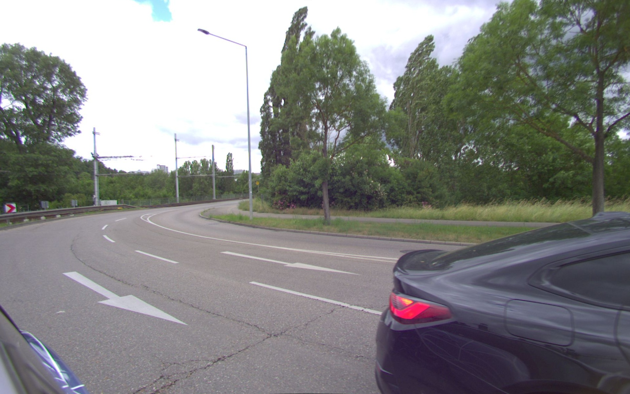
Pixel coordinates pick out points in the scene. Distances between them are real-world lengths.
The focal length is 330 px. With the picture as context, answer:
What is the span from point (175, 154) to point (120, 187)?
1522 cm

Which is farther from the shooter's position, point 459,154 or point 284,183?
point 459,154

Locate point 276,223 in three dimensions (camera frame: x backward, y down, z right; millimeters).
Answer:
(-18903, 1537, -1963)

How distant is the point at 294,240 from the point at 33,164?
174 ft

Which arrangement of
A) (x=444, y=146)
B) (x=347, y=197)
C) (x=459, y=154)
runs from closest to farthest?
(x=347, y=197) < (x=459, y=154) < (x=444, y=146)

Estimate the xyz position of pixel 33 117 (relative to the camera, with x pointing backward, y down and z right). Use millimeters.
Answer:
(-53373, -12389, -45086)

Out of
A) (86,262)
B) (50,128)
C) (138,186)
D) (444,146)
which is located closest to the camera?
(86,262)

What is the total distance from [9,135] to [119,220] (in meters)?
37.2

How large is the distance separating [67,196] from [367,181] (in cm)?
4637

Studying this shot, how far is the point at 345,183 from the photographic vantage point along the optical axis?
24284mm

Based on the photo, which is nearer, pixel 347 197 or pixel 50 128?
pixel 347 197

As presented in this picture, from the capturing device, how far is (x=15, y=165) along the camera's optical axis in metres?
46.5

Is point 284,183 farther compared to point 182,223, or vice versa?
point 284,183

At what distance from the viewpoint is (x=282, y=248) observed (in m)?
10.8

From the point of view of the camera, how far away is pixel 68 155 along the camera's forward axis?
5364 cm

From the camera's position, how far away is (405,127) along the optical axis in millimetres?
15797

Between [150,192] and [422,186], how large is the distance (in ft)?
204

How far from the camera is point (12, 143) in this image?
158ft

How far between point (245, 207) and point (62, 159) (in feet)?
119

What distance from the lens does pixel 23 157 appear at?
156 ft

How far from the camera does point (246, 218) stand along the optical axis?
75.1 ft

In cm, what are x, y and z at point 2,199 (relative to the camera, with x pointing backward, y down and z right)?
(-4793, 45, -4509)

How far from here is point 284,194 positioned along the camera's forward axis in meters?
29.0
